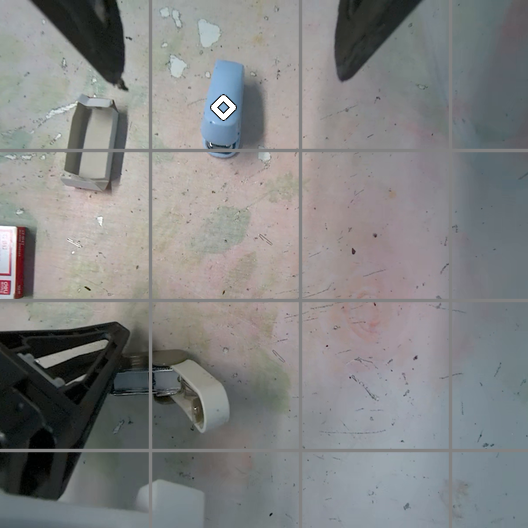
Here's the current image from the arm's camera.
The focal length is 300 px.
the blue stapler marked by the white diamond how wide roughly 1.0 inches
